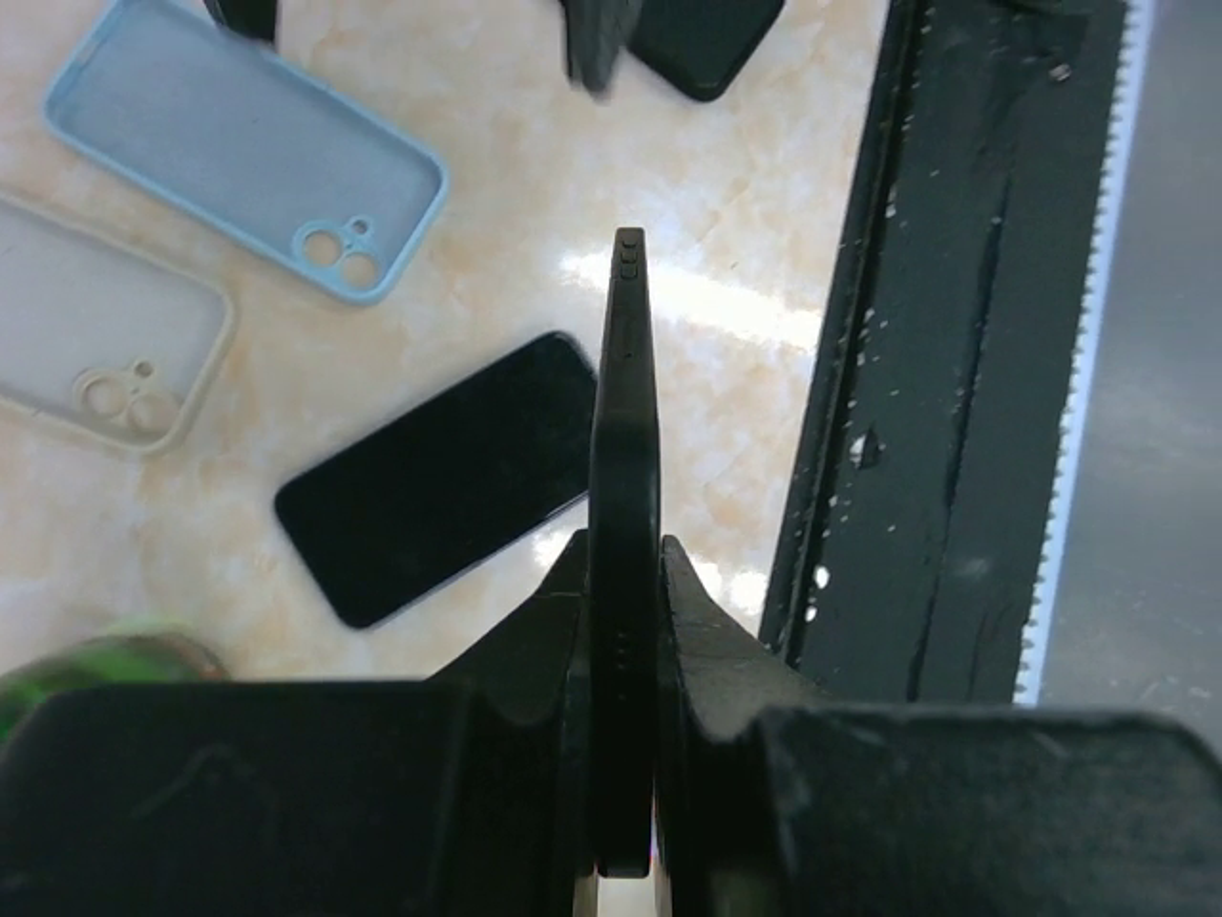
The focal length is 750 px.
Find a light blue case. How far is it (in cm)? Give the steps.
Pixel: (176, 104)
Edge pixels: (78, 47), (419, 239)
Span in pixels = √((419 - 78)² + (239 - 47)²) = 391 px
Real span ≈ 15.5 cm
Distance from the camera = focal length · real span / span in pixels = 750 · 15.5 / 391 = 29.7 cm
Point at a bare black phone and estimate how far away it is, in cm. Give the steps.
Pixel: (478, 467)
Edge pixels: (415, 409), (497, 549)
Span in pixels = √((497 - 415)² + (549 - 409)²) = 162 px
Real span ≈ 6.9 cm
Distance from the camera = focal length · real span / span in pixels = 750 · 6.9 / 162 = 31.9 cm
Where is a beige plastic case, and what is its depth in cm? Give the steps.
Pixel: (111, 339)
Edge pixels: (55, 419), (124, 244)
Span in pixels = √((124 - 55)² + (419 - 244)²) = 188 px
Real span ≈ 7.6 cm
Distance from the camera = focal length · real span / span in pixels = 750 · 7.6 / 188 = 30.3 cm
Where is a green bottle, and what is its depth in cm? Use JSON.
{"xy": [134, 658], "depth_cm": 24.9}
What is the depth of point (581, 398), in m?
0.328
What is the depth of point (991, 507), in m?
0.367
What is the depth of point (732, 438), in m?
0.351
